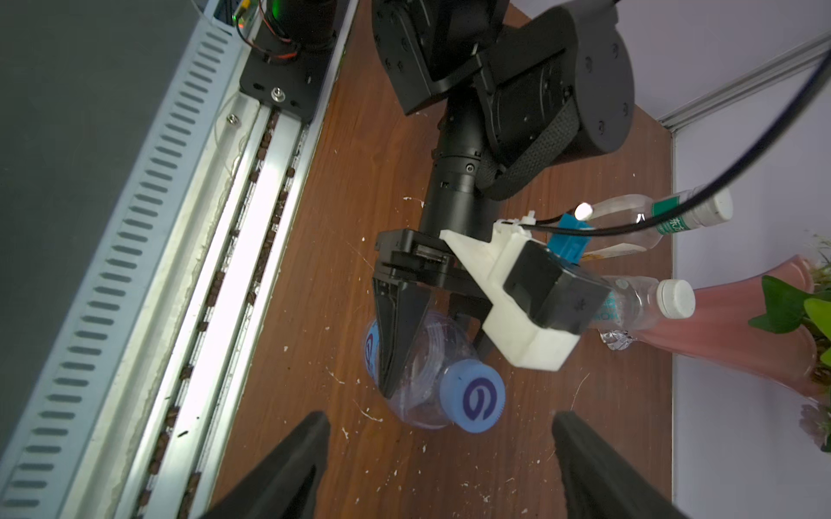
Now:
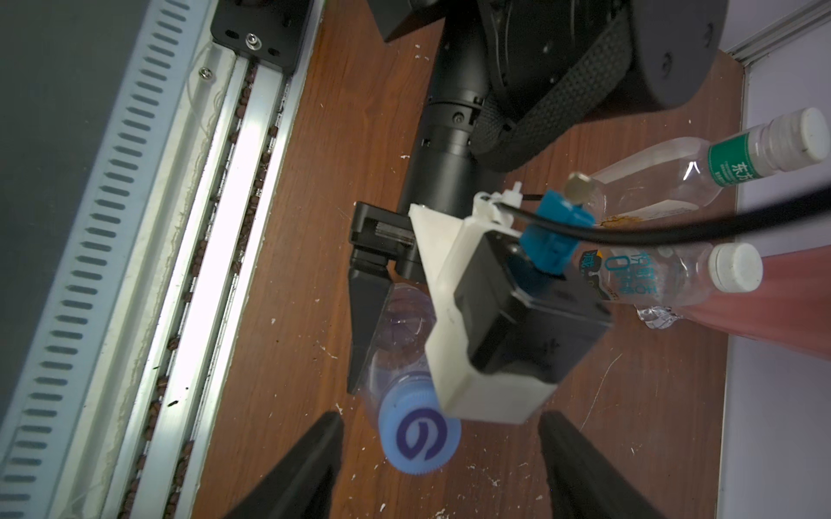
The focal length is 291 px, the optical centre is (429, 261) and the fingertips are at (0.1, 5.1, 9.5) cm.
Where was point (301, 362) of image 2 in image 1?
[310, 388]
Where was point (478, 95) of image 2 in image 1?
[478, 150]
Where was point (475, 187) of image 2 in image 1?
[481, 215]
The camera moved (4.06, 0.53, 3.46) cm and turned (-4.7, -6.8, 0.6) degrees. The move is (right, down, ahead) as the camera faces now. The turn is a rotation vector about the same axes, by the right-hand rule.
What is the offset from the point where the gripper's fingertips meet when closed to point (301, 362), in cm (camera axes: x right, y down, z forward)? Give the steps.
Match in image 1: (310, 388)
Lens distortion: small
Corrected for the turn = (310, 388) rotated by (4.7, 6.8, -0.6) degrees = (353, 357)
Shift in x = 353 - 301 = 52 px
Pixels from centre = 353 - 429 = -76 px
Depth = (focal length × move right - pixels from centre × move ahead) / shift = (291 × 4.06 - (-76) × 3.46) / 52 = (1181.46 - (-262.96)) / 52 = 1444.42 / 52 = 27.8 cm
Right of the camera ≈ -12.3 cm
Down from the camera ≈ 9.0 cm
From the fingertips = (right, down, depth) - fingertips = (-12.3, 9.0, 27.8) - (0.1, 5.1, 9.5) = (-12.4, 3.9, 18.3) cm
Between the fingers? no
